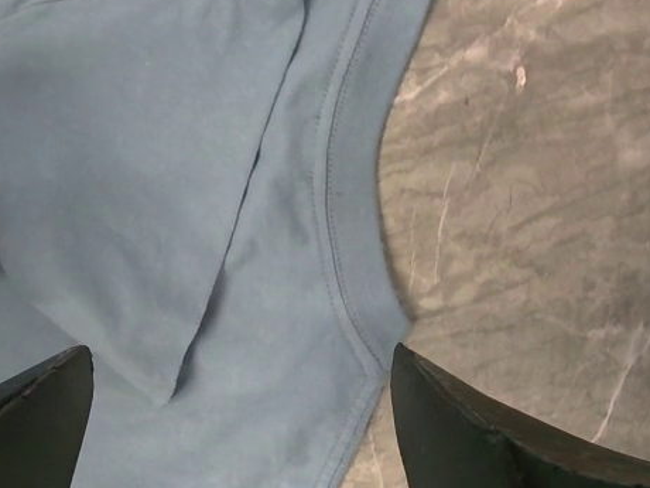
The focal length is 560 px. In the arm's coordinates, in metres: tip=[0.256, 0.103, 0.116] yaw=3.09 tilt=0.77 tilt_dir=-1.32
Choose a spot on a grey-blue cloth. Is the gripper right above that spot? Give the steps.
Grey-blue cloth: at (132, 140)
Going straight down, the gripper lands at: (316, 300)
Offset right in the image: about -0.088 m
Offset up in the image: about 0.073 m
Image right, in the arm's axes = (cos(yaw), sin(yaw)) = (cos(3.09), sin(3.09)) = (-0.999, 0.052)
Image up, in the arm's axes = (-sin(yaw), cos(yaw)) = (-0.052, -0.999)
Move = offset right * image right + offset up * image up = -0.088 * (-0.999, 0.052) + 0.073 * (-0.052, -0.999) = (0.084, -0.078) m
New position = tip + move = (0.256, 0.103) + (0.084, -0.078) = (0.340, 0.025) m
Length of the move = sqrt(0.084^2 + (-0.078)^2) = 0.115 m
Lined up (within 0.02 m)? 0.115 >= 0.02, so no
